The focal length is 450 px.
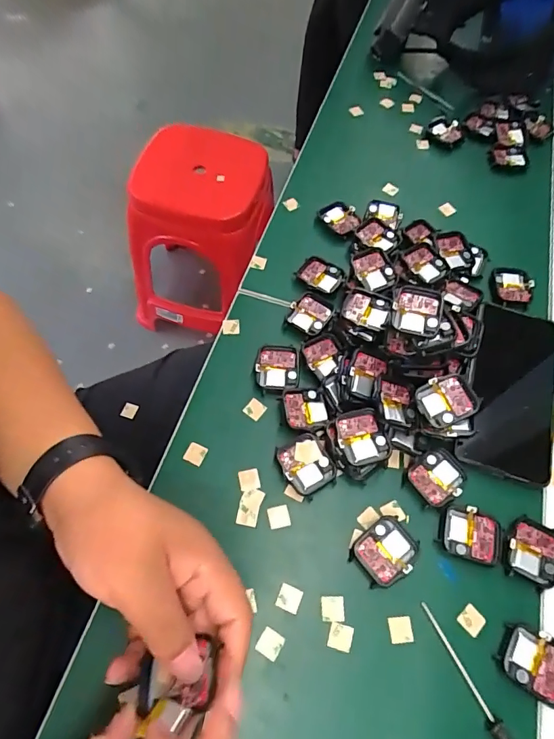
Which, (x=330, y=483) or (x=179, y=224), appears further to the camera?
(x=179, y=224)

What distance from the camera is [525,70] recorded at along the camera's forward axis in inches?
22.72

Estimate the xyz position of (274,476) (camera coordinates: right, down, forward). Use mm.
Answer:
(-2, 84, 353)

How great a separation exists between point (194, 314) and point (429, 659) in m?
0.919

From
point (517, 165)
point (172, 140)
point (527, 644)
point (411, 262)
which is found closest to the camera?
point (527, 644)

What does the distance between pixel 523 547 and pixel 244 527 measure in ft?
0.677

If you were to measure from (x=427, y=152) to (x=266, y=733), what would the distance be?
592mm

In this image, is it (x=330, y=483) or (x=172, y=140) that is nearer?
(x=330, y=483)

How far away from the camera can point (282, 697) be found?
28.7cm

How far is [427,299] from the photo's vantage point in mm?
354

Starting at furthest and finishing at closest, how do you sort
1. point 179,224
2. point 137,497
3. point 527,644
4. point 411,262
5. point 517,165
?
point 179,224 → point 517,165 → point 411,262 → point 527,644 → point 137,497

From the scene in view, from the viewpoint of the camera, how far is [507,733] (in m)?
0.279

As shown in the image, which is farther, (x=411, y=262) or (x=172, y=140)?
(x=172, y=140)

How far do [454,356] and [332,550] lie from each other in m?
0.195

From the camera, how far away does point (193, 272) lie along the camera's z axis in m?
1.386

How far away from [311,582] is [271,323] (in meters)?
0.221

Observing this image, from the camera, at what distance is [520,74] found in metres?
0.588

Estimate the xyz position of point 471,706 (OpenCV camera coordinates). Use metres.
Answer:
(0.125, 0.217, 0.288)

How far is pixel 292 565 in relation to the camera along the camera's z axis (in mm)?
324

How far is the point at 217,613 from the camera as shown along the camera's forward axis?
25.2 cm

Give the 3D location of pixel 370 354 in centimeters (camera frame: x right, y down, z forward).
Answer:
(7.9, -1.3, 37.7)

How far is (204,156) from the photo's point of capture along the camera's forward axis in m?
1.076

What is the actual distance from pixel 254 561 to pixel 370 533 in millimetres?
88
